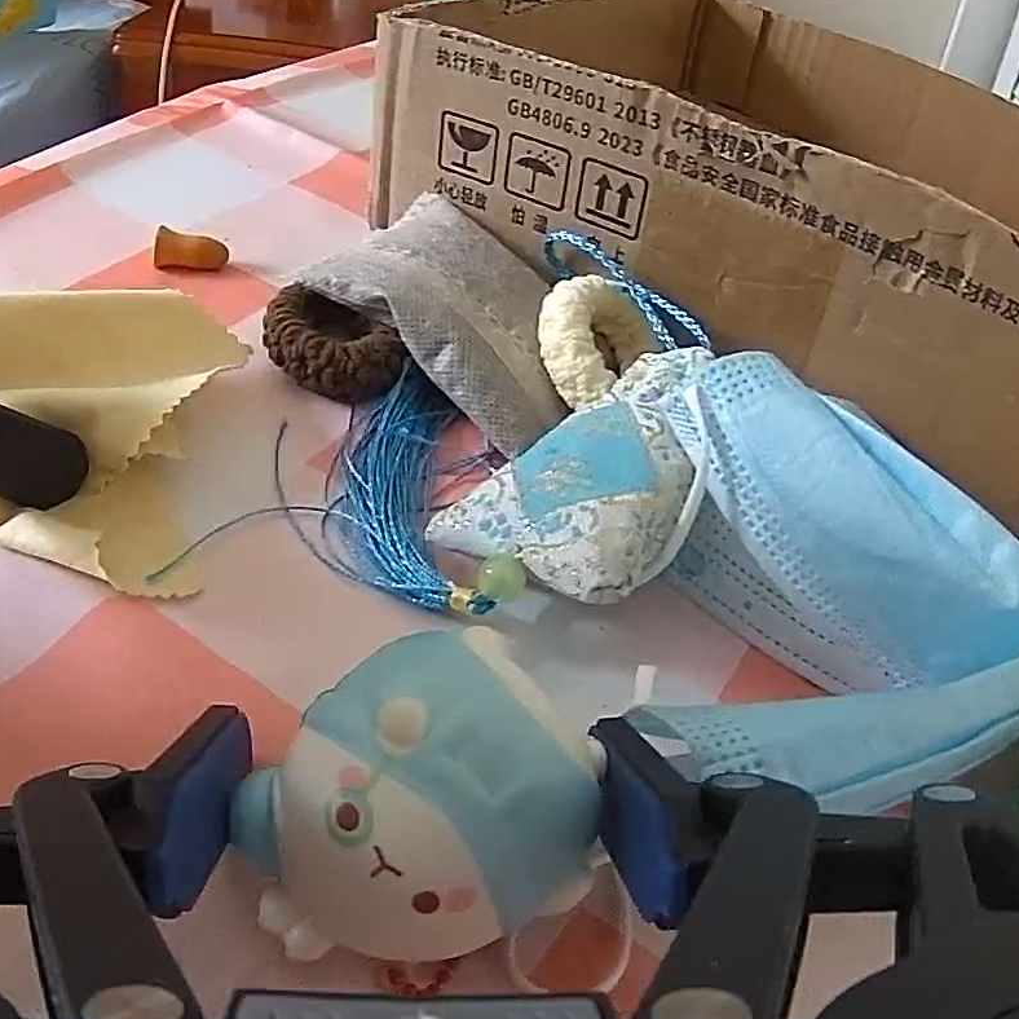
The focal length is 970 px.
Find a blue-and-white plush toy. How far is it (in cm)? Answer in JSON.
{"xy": [427, 810], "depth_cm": 11.6}
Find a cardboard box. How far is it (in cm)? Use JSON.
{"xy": [938, 255], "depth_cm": 20.0}
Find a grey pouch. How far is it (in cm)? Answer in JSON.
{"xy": [435, 273], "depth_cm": 24.3}
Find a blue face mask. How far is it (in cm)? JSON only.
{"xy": [829, 547], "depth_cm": 17.0}
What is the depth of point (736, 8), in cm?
40.6
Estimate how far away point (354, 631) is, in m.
0.189
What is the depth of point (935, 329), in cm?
20.9
